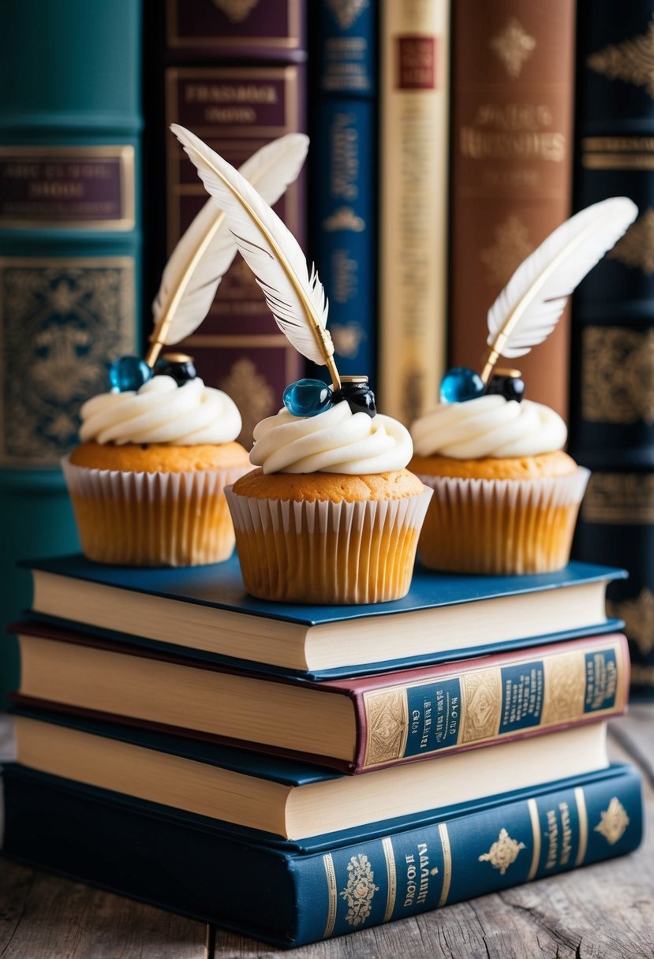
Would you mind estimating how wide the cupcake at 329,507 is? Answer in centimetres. 7.4 centimetres
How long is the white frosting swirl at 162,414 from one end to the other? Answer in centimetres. 5.8 centimetres
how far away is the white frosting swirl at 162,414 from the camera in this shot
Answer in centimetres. 82.1 centimetres
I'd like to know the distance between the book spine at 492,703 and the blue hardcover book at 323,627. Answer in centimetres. 7.8 centimetres
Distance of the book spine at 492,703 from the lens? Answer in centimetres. 77.0 centimetres
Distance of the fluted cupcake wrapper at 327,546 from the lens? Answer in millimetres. 749 millimetres
